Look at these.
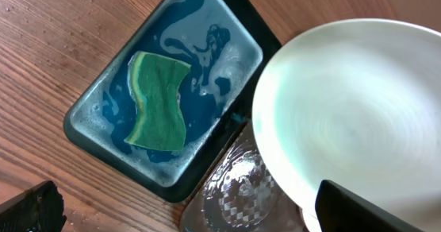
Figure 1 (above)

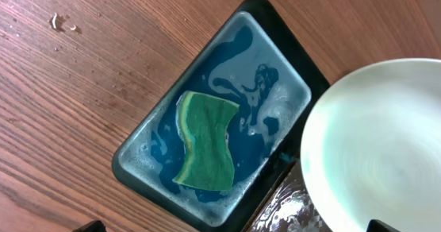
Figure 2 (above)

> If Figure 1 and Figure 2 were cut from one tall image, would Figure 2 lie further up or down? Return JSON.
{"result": "up"}
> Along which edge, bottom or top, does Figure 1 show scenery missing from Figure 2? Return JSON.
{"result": "bottom"}
